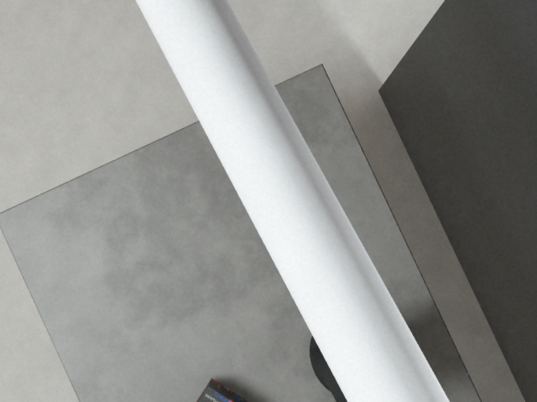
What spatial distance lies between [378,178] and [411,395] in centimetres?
148.4

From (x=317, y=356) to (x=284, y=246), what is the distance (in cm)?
39.0

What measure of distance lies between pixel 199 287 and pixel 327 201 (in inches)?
22.24

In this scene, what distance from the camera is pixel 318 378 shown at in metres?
1.323

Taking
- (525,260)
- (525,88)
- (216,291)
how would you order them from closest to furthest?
(525,88)
(216,291)
(525,260)

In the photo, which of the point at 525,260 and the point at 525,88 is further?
the point at 525,260

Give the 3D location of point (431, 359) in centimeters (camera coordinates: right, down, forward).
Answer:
(23.3, 22.7, 135.5)

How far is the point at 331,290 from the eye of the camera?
801mm

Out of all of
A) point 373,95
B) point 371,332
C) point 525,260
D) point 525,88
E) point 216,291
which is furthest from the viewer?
point 373,95

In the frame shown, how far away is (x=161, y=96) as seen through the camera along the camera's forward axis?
224.8 centimetres

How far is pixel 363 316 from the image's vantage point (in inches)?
31.25

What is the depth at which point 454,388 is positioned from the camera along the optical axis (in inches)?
53.29

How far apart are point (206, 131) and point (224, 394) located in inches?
21.13

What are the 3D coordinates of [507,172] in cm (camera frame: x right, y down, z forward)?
(37.1, -4.5, 147.8)

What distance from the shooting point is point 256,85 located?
851 mm

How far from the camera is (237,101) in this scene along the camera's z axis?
0.843m

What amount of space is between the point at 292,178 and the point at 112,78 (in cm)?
150.2

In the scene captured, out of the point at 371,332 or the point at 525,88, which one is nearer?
the point at 371,332

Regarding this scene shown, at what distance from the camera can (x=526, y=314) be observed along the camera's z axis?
1796 mm

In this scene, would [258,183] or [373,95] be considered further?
[373,95]

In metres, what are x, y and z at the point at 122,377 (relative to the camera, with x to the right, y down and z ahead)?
(-0.207, 0.252, 1.355)

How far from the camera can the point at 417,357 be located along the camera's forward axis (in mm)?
799

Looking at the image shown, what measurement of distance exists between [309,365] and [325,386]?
0.047 m
